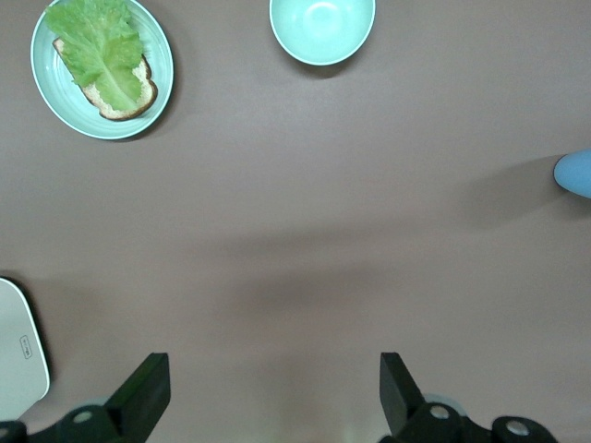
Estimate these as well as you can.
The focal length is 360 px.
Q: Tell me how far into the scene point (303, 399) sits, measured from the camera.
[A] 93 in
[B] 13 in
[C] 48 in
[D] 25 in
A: [D]
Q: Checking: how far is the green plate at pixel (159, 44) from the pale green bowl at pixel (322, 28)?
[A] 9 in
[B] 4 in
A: [A]
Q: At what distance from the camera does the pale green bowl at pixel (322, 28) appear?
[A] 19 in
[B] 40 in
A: [A]
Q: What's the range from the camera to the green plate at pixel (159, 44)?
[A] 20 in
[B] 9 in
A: [A]
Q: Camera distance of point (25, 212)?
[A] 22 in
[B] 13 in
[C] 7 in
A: [A]
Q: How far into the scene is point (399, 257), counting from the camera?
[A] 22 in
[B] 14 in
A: [A]
